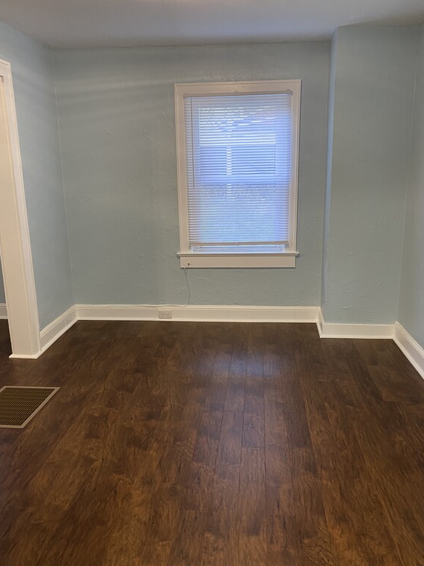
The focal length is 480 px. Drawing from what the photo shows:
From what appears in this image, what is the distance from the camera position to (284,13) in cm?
323

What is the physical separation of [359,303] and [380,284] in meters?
0.24

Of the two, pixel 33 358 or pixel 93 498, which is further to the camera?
pixel 33 358

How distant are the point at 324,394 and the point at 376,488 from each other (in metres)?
0.94

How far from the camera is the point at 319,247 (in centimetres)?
437

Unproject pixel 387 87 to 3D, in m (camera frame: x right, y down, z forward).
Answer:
(1.34, -1.50, 3.68)

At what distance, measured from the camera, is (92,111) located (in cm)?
427

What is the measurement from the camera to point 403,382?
3.30 meters

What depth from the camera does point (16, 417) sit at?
115 inches

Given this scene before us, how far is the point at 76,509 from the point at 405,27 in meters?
3.84

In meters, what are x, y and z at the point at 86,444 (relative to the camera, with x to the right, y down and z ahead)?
(-0.69, 0.89, 2.62)

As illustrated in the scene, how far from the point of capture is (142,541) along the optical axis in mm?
1947

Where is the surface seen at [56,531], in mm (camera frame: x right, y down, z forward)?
(-652, 1044, 2005)

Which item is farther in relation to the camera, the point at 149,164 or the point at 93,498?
the point at 149,164

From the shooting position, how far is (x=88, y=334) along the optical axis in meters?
4.29

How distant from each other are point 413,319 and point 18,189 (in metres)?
3.11

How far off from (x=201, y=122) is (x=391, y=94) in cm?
156

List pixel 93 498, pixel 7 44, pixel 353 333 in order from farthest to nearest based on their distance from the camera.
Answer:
pixel 353 333, pixel 7 44, pixel 93 498

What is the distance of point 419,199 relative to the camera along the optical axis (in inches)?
139

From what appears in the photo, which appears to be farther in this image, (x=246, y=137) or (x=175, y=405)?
(x=246, y=137)

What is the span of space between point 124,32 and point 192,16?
0.64 metres

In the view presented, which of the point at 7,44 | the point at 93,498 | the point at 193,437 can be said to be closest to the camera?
the point at 93,498

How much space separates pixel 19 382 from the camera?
340 cm
